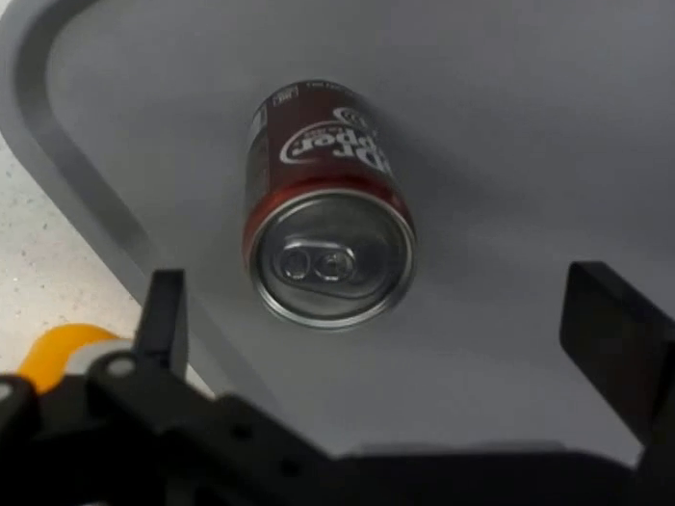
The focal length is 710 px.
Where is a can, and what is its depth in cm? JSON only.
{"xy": [328, 235], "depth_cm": 21.9}
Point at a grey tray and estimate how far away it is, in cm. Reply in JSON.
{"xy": [559, 18], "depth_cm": 29.0}
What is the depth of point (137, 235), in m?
0.339
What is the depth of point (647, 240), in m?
0.340
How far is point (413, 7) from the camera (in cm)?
28.9
